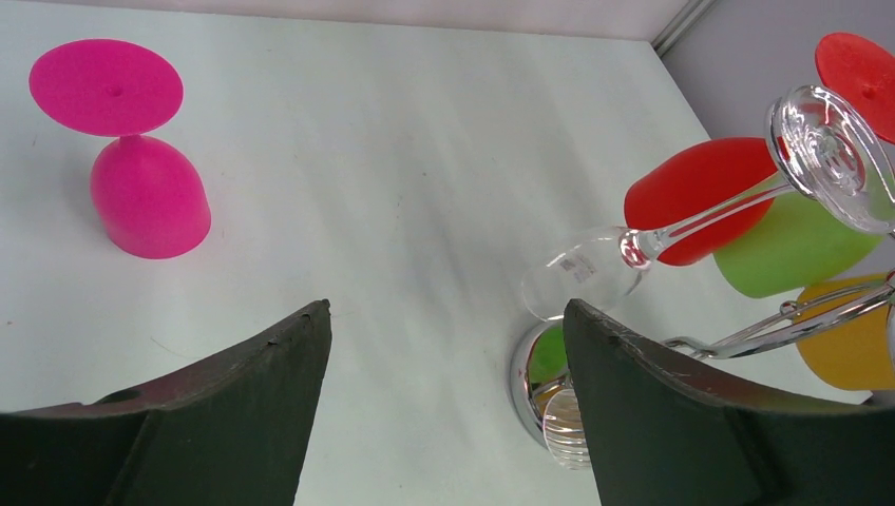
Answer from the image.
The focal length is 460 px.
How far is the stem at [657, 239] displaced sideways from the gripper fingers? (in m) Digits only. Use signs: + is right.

0.16

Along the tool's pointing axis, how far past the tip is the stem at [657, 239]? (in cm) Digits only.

15

